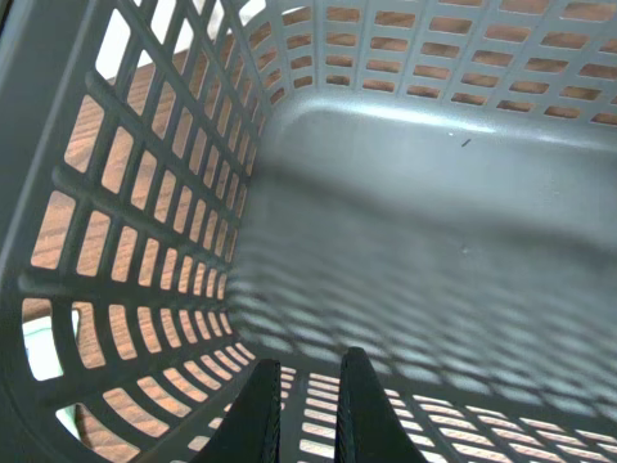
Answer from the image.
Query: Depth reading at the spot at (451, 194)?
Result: 34.7 cm.
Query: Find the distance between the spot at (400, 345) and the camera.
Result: 32.1 cm.
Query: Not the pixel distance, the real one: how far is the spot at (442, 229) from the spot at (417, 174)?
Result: 5.0 cm.
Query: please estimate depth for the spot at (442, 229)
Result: 34.1 cm.
